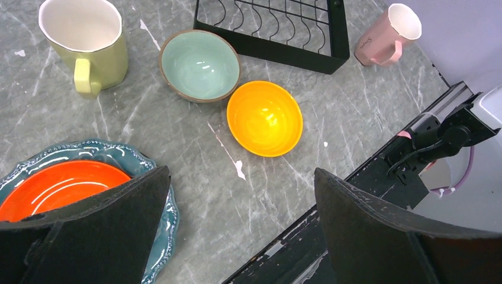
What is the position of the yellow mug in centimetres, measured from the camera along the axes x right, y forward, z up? (-20.7, 30.8, 14.6)
